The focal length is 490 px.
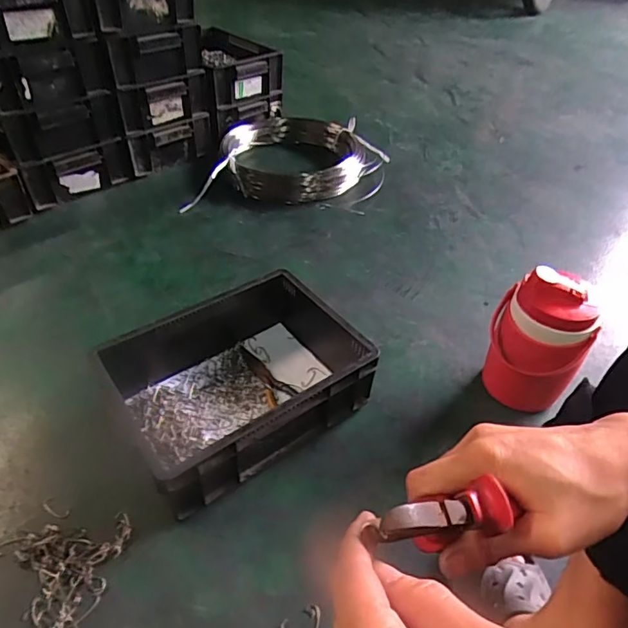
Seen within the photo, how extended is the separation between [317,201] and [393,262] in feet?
0.962

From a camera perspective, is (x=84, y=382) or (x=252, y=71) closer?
(x=84, y=382)

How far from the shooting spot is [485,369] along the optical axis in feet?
2.609

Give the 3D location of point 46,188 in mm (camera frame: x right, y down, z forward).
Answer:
(-607, -284, 1114)

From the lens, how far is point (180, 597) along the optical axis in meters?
0.553

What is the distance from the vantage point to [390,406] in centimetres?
75.9

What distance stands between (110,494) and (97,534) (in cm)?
5.4

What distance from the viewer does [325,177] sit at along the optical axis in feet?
3.898

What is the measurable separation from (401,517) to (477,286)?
844 mm

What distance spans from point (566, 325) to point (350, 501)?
0.367 meters

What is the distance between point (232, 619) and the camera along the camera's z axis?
53.8 centimetres

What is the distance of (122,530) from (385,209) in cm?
88.1

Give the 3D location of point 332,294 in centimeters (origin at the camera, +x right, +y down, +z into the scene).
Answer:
(3.7, -3.8, 95.2)

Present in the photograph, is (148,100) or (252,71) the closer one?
(148,100)

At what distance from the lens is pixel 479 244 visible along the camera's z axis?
1.102 m

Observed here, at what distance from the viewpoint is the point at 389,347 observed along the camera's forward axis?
853 millimetres

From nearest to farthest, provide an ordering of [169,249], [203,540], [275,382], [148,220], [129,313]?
[203,540] → [275,382] → [129,313] → [169,249] → [148,220]

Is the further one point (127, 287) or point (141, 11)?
point (141, 11)

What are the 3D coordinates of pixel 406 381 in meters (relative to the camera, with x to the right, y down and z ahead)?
(0.151, 0.111, 0.805)

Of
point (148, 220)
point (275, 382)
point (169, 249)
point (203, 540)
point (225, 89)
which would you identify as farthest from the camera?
point (225, 89)

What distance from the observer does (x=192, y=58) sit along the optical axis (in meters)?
1.202

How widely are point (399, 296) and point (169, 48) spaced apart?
2.604ft

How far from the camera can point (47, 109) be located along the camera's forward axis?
1.045 m
